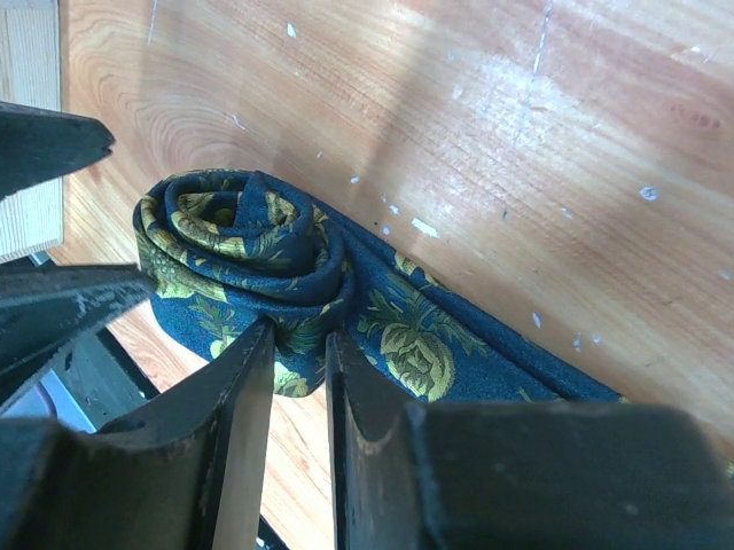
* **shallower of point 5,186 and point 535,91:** point 535,91
